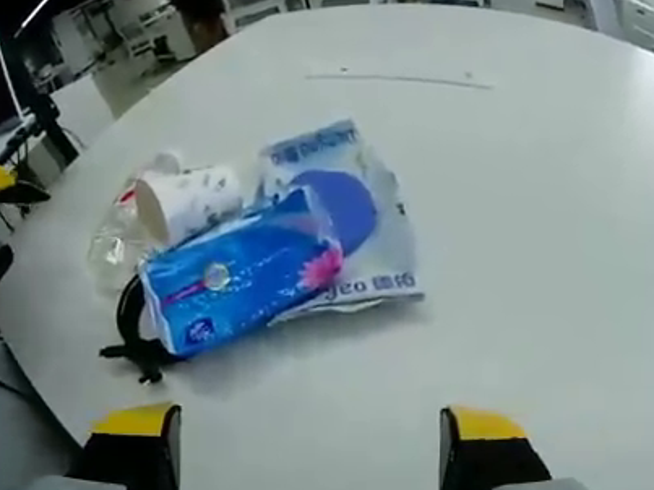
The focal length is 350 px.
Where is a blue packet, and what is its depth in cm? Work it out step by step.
Position in the image: (219, 286)
Edges: (151, 317), (332, 232)
Apparent size = √((332 - 151)² + (317 - 232)²) = 200 px
Physical size ≈ 13.7 cm
Distance = focal length · physical size / apparent size = 350 · 13.7 / 200 = 24.0 cm
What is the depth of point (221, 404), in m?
0.21
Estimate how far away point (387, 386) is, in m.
0.20
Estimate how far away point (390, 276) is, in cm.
22.6
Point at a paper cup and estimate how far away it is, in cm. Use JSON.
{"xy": [180, 205], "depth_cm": 25.5}
